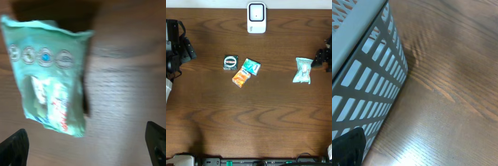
### how far to strafe and how far to raise or lower to aim at the grey basket located at (341, 69)
Measure in millimeters. Return JSON. Positive means left and down.
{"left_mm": 68, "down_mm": -33}

### Teleop check — nudging the hand 50 millimeters forward, would it still be short of the grey basket located at (341, 69)? Return JSON.
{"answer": false}

